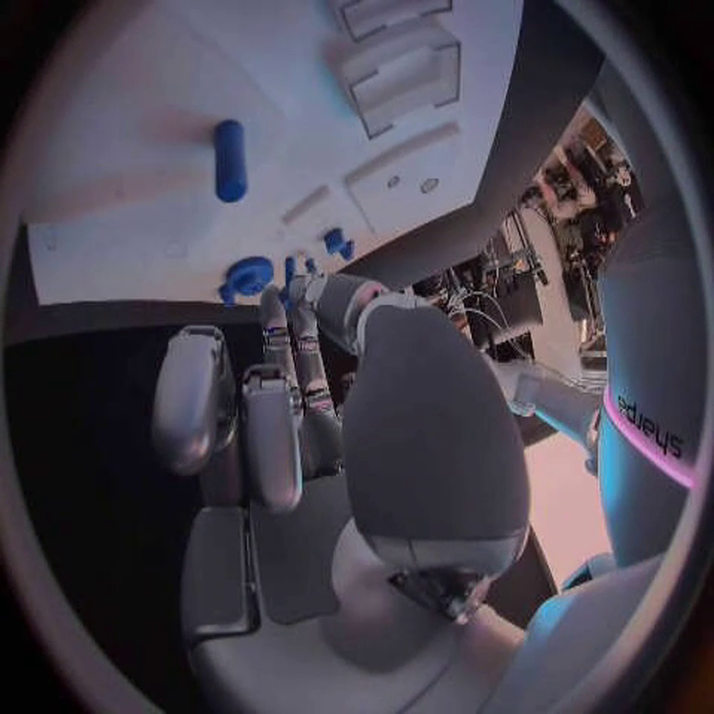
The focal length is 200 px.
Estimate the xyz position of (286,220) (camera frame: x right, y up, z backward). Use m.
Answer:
(-0.066, 0.108, -0.177)

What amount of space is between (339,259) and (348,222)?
0.294ft

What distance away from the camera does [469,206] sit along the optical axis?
0.861ft

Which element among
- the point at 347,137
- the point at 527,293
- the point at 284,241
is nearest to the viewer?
the point at 347,137

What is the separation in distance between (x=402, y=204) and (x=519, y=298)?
1533 mm

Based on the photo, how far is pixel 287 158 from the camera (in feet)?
0.374

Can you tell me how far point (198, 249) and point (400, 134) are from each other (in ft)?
0.645

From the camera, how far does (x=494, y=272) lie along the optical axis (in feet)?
4.058

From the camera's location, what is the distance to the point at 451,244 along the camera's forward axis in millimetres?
419

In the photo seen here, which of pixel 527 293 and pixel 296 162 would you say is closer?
pixel 296 162

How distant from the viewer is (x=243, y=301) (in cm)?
30.0

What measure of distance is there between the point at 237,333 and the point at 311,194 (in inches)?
13.03

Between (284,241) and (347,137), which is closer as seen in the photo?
(347,137)

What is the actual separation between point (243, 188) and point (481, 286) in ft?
3.050

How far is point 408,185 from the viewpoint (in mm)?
178

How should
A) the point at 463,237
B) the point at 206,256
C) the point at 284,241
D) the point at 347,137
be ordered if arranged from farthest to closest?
the point at 463,237 > the point at 284,241 > the point at 206,256 > the point at 347,137

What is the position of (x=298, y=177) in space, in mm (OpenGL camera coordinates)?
(-44, 116, -134)

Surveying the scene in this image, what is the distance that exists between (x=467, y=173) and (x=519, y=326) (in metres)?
1.480

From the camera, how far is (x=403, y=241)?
1.080 ft

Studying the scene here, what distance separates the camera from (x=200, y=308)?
0.876 ft

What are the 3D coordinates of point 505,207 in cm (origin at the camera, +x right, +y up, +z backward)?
(30.3, 23.6, -28.7)

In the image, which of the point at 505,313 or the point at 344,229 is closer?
the point at 344,229

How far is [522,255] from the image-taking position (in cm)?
103.4
